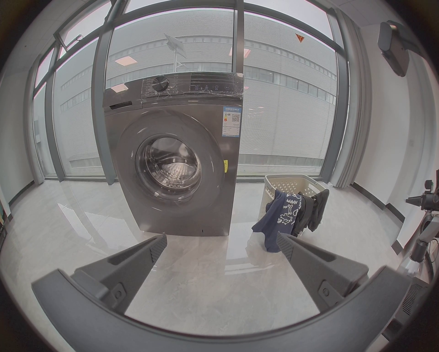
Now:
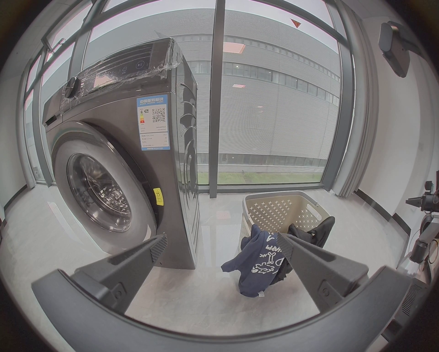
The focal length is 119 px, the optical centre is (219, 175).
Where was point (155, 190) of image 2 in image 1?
[224, 161]
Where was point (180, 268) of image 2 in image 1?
[217, 235]
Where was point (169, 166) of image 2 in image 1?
[236, 146]
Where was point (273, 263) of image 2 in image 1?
[291, 214]
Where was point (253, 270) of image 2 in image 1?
[278, 221]
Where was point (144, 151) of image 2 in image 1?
[223, 136]
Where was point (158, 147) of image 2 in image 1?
[232, 135]
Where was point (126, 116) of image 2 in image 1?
[214, 114]
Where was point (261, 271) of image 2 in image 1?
[283, 221]
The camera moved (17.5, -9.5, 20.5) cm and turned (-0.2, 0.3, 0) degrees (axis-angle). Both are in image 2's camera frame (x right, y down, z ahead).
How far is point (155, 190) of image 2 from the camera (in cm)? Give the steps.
Match in image 1: (224, 161)
Lens distortion: too large to triangulate
Depth ~ 27.5 cm
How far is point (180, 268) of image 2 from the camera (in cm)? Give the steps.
Match in image 1: (217, 235)
Lens distortion: too large to triangulate
Depth ~ 48.7 cm
